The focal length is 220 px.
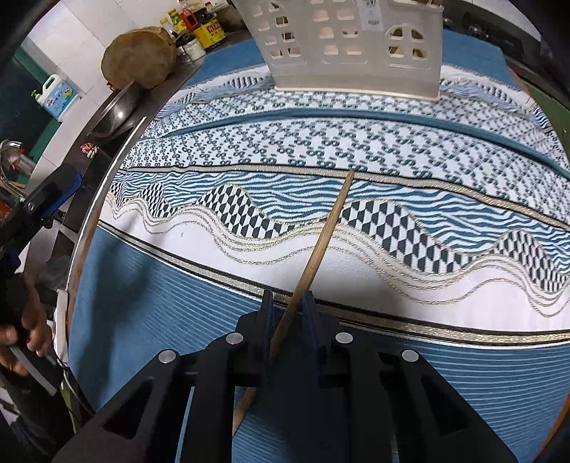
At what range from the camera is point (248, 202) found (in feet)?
0.573

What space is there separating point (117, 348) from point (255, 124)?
0.990 ft

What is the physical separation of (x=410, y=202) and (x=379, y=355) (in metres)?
0.105

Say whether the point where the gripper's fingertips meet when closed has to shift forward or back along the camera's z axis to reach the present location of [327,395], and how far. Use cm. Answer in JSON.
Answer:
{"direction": "back", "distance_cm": 2.0}

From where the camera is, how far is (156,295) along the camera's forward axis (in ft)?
0.589

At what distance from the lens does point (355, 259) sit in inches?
5.23

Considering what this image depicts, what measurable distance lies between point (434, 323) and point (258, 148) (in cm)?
20.0

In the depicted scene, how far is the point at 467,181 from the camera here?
0.117m

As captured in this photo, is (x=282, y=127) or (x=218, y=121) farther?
(x=218, y=121)

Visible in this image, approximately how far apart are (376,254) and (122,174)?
40.0cm

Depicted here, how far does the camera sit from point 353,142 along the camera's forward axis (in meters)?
0.160

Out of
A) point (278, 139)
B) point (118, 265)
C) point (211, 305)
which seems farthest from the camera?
point (118, 265)

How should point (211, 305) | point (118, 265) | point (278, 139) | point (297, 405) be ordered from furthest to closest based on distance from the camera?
1. point (118, 265)
2. point (278, 139)
3. point (211, 305)
4. point (297, 405)

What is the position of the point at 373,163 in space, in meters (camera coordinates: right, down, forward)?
(0.068, -0.060, 0.150)

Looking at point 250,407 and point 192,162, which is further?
point 192,162

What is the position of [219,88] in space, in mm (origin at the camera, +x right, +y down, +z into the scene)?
(-105, -254, 284)

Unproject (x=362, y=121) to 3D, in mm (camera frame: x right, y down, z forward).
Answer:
(69, -106, 164)

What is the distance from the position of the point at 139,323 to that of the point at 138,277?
5.0cm

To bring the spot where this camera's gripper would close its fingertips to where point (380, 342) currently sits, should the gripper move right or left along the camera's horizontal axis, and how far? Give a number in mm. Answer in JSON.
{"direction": "right", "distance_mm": 56}

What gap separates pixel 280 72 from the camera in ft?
0.634

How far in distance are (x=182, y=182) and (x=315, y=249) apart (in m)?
0.170

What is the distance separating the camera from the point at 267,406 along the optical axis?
0.117 m

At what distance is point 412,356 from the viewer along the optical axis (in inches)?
2.44

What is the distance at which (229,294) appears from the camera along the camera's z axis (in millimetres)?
154

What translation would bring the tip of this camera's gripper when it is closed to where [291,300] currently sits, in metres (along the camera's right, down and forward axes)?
(0.004, 0.001, 0.008)

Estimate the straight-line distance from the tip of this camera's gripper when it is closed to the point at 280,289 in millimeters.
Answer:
15

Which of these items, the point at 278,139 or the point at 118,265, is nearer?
the point at 278,139
